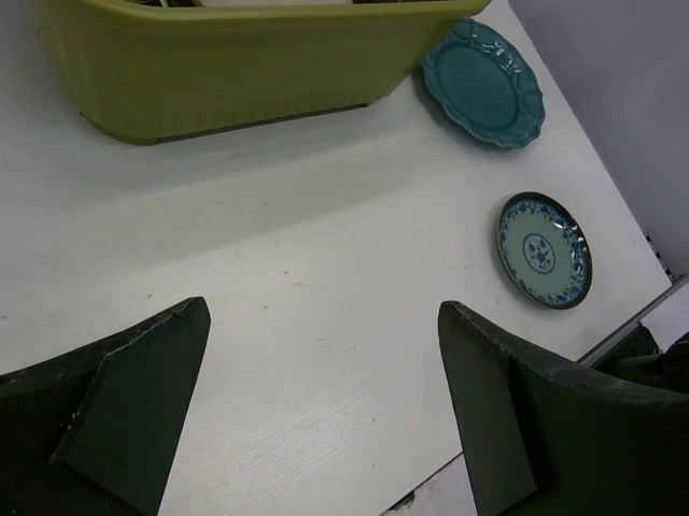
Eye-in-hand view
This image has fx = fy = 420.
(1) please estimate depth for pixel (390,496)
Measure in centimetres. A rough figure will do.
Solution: 36
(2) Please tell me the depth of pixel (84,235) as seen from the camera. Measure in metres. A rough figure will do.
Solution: 0.33
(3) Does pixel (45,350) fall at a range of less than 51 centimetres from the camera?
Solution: yes
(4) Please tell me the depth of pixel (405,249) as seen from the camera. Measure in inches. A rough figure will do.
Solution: 18
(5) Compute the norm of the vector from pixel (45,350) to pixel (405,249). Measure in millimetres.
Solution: 324
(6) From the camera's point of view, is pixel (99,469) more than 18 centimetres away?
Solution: no
